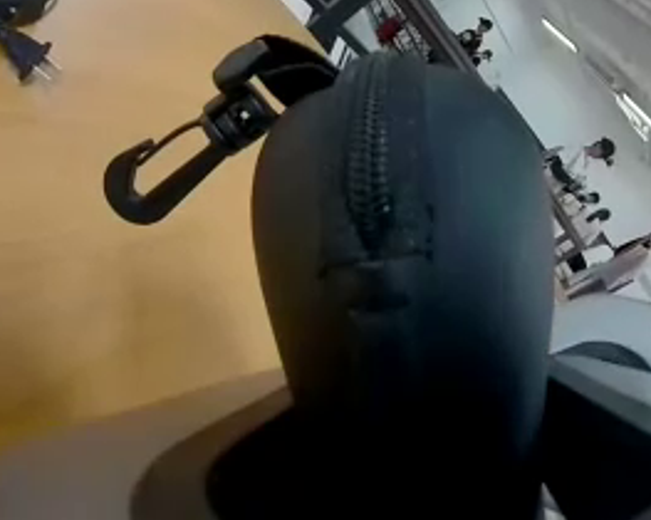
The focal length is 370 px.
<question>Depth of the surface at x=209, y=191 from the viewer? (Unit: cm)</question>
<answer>31 centimetres</answer>
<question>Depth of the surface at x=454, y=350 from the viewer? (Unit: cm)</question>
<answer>7 centimetres</answer>
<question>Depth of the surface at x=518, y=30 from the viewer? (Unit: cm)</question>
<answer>452 centimetres</answer>
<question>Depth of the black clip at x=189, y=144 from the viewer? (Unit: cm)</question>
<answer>31 centimetres</answer>
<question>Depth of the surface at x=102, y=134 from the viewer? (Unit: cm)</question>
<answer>25 centimetres</answer>
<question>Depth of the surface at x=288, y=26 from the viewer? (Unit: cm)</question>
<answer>63 centimetres</answer>
